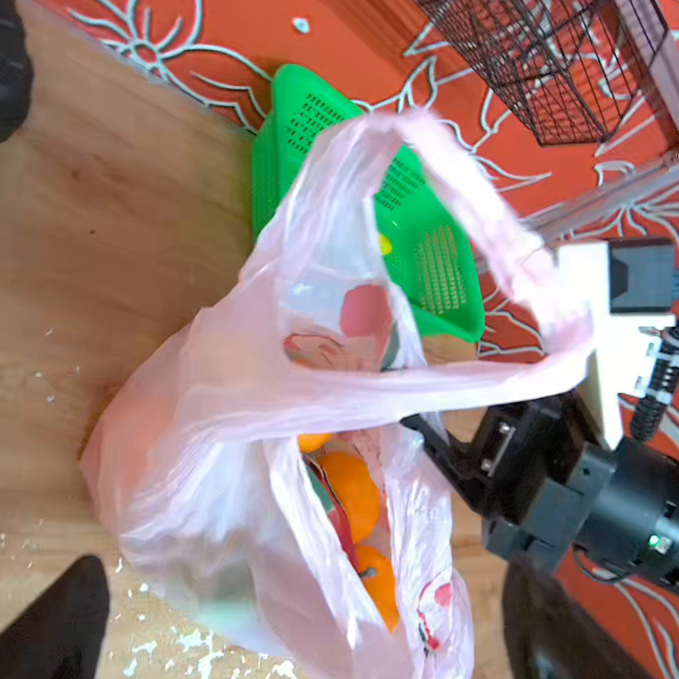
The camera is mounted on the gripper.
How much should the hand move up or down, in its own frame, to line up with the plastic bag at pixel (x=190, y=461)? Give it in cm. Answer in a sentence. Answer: Go 6 centimeters down.
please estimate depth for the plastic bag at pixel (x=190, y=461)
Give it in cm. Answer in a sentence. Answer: It's about 21 centimeters away.
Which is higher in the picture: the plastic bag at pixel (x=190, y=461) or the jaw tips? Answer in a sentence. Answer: In the picture, the plastic bag at pixel (x=190, y=461) appears higher than the jaw tips.
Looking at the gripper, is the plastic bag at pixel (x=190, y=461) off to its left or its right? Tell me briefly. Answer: Left, as far as I can tell.
